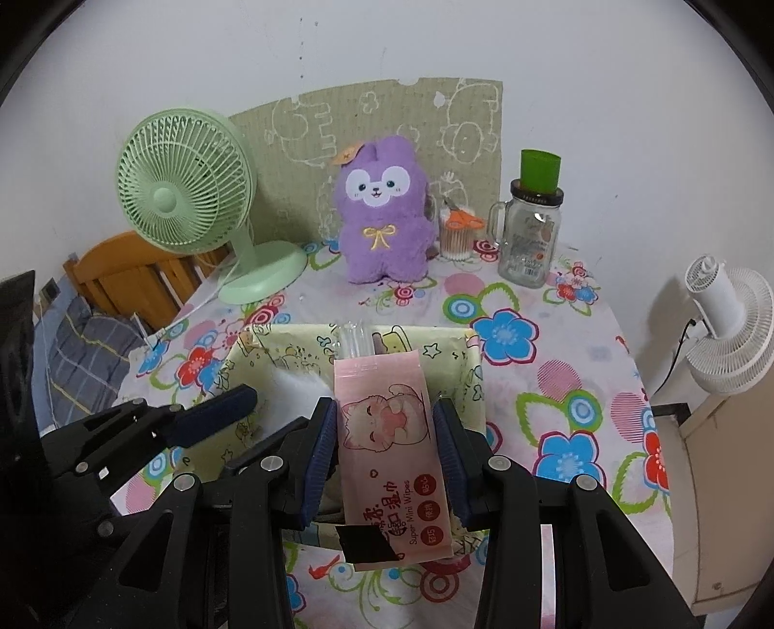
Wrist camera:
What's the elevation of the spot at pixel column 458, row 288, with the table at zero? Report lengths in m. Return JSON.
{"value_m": 0.000}
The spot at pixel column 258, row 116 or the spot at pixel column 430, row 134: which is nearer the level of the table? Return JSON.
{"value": "spot at pixel column 430, row 134"}
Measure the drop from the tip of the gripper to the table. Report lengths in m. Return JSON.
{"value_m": 0.136}
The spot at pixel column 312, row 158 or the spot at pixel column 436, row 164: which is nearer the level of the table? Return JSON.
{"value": "spot at pixel column 436, row 164"}
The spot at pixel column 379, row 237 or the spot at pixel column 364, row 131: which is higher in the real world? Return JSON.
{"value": "spot at pixel column 364, row 131"}
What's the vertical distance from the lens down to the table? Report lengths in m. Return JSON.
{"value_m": 0.253}
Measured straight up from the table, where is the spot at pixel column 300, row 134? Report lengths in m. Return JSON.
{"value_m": 0.212}
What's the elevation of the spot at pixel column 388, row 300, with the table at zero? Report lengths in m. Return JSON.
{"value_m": 0.000}
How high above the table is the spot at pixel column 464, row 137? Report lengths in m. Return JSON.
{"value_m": 0.181}
